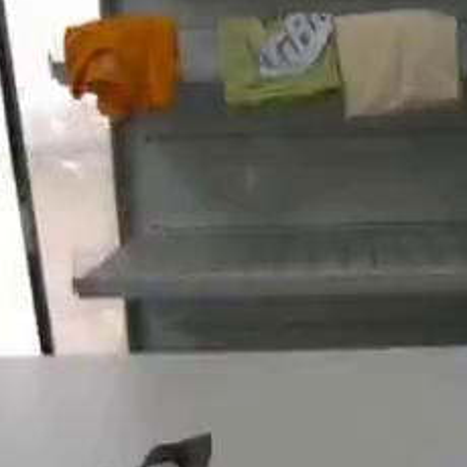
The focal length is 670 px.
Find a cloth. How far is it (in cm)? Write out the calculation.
Location: (124, 49)
Opposite edges: (68, 67), (177, 67)
Size in pixels = 177 - 68 = 109 px
Physical size ≈ 18.0 cm
Distance = focal length · physical size / size in pixels = 670 · 18.0 / 109 = 110.6 cm
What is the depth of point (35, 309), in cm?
110.1
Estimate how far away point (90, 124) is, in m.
1.68
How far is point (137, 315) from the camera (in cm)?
157.3
